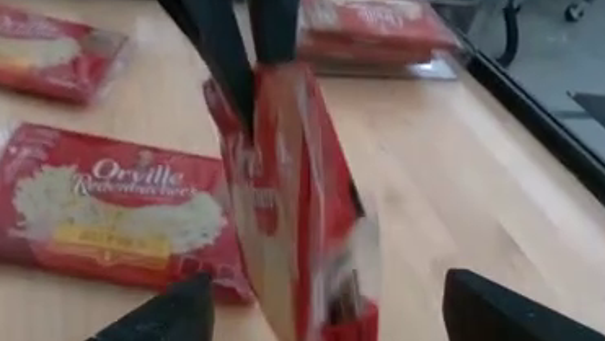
Report the depth value at the point at (168, 119). Roughly is fine. Spell it out.
=> thirty-nine centimetres
Depth to the point at (384, 204), please. Roughly is fine. Spell it out.
=> thirty-seven centimetres
Depth estimate for the point at (160, 247), please. Roughly is fine. Spell it out.
=> twenty-eight centimetres
What's the z-distance of the point at (176, 235) from the camera? Roughly is fine. Spell it out.
=> twenty-nine centimetres
The point at (346, 123) — depth? Roughly is fine. Spell it out.
=> forty-four centimetres
